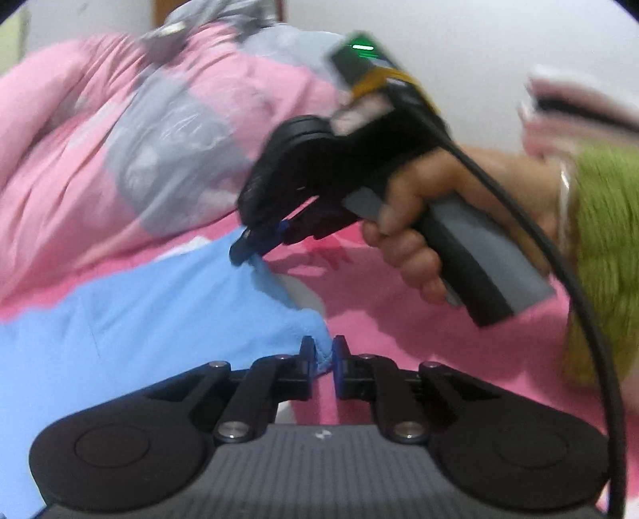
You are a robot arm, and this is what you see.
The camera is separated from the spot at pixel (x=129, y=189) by 25.5 centimetres.
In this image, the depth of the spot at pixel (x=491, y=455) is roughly 4.8 centimetres.
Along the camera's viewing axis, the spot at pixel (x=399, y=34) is 107.1 centimetres out.
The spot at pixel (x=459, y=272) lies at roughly 13.3 centimetres from the camera.
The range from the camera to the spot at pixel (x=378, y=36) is 114.2 centimetres.
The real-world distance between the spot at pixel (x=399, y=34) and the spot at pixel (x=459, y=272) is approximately 152.6 centimetres.
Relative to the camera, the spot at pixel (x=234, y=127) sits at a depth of 30.1 centimetres.
